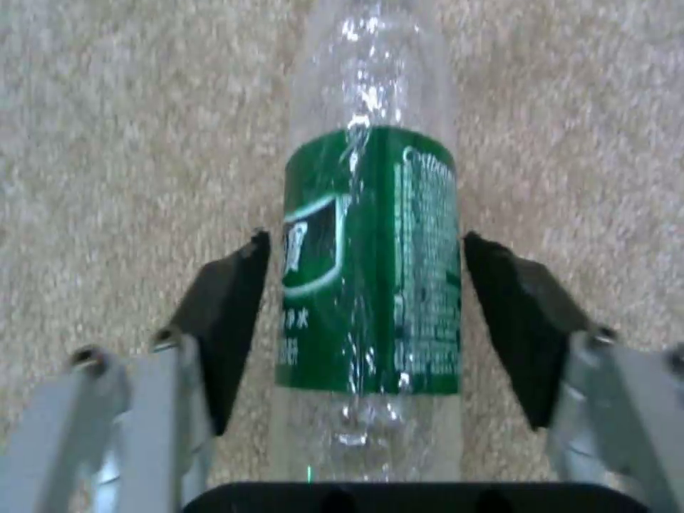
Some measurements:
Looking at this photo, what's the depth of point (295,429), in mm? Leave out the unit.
98
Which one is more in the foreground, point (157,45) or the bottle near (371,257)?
bottle near (371,257)
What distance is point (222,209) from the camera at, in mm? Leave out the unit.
157
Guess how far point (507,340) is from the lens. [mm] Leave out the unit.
105
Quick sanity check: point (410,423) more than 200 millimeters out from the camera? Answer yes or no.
No.
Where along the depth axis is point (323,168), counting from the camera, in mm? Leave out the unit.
103
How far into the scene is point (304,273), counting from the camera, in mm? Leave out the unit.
102
